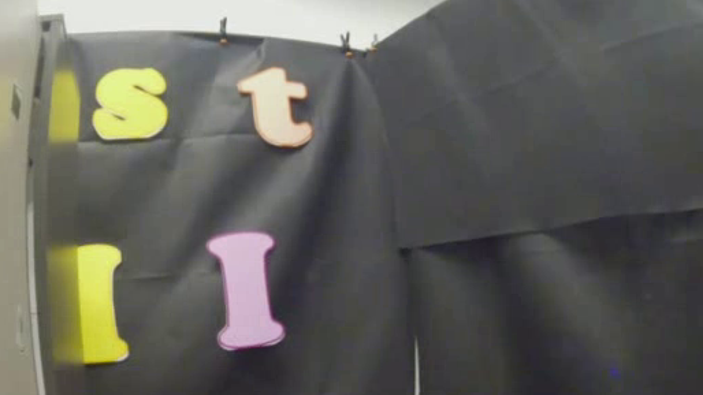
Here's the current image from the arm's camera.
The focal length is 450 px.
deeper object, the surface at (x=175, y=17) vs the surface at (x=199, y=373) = The surface at (x=175, y=17)
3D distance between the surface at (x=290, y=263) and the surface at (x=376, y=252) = 9.1 inches
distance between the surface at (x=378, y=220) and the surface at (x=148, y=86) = 28.1 inches
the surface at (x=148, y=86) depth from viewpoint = 41.2 inches
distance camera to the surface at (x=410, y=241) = 44.3 inches
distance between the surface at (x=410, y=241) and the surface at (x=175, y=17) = 39.1 inches
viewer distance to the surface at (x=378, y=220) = 45.1 inches
